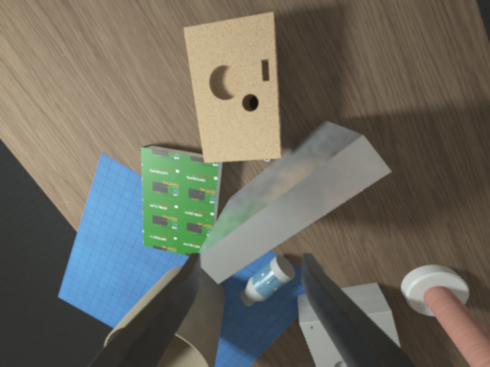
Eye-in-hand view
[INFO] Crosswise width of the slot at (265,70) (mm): 8
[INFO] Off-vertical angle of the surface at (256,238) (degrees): 90
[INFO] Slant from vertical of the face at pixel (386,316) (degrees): 90
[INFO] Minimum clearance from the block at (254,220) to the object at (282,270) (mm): 92
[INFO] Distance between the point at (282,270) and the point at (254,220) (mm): 211
